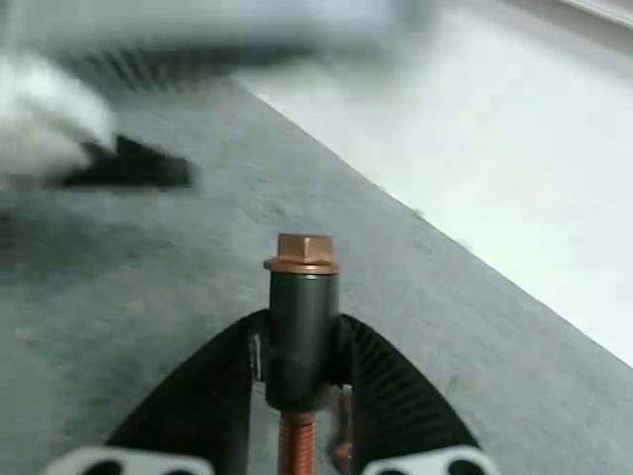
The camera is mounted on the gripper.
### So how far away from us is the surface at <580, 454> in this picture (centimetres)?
About 28.8 cm.

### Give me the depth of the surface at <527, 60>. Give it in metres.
That's 0.411 m.

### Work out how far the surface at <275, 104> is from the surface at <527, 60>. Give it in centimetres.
That's roughly 32.4 cm.

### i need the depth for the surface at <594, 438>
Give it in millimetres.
That's 305 mm.

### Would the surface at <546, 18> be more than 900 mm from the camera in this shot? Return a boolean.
False

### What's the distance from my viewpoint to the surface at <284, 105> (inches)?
Its depth is about 23.7 in.

